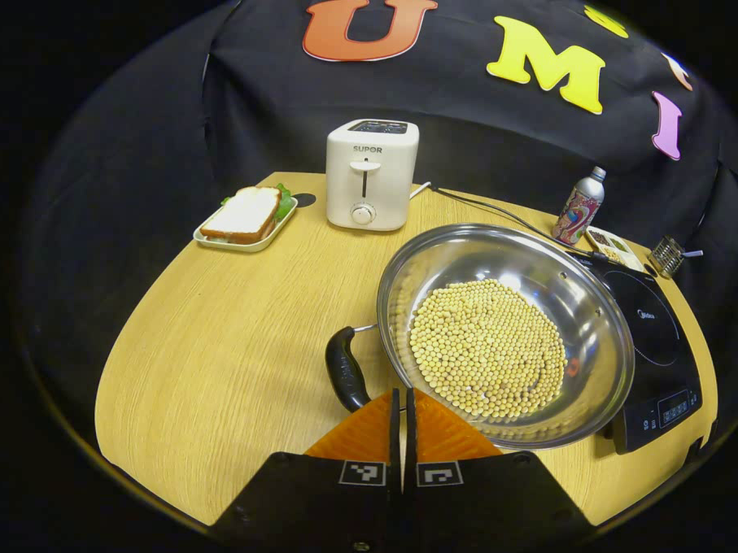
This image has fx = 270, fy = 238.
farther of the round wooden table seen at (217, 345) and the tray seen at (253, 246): The tray.
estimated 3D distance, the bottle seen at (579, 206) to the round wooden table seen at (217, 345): 56.9 cm.
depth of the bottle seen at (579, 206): 32.7 cm.
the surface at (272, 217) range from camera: 34.7 cm.
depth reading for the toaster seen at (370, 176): 29.9 cm.
